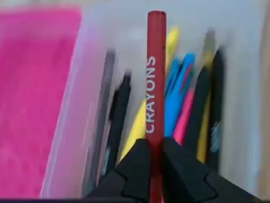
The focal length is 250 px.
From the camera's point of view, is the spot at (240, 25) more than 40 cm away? no
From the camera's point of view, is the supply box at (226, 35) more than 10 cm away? yes
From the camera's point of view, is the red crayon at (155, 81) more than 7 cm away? yes
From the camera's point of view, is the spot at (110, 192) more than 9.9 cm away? no
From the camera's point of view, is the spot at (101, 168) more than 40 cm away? no
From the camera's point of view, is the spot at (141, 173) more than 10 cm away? no
